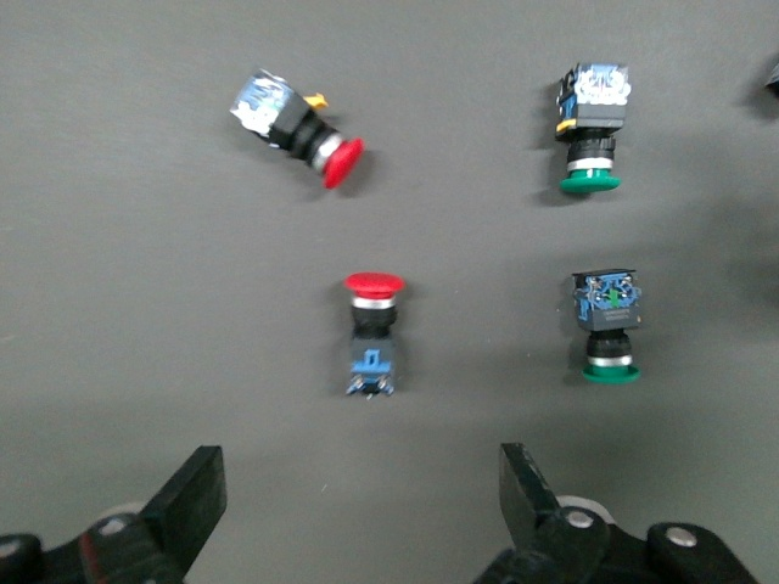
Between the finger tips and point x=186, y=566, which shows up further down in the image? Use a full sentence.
In the image, point x=186, y=566 appears further down.
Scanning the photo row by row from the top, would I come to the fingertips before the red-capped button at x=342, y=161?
No.
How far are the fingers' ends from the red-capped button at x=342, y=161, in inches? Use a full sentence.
Measured from the fingertips, the red-capped button at x=342, y=161 is 7.6 inches away.
